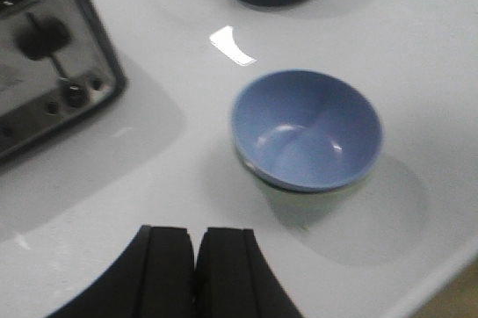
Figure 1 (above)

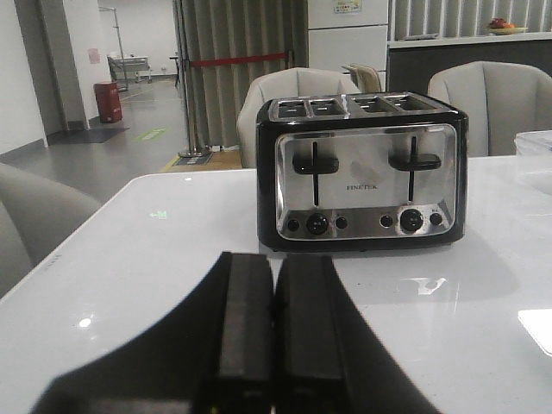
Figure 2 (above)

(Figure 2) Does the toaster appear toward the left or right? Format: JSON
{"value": "right"}
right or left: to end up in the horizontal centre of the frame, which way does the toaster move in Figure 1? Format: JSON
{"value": "right"}
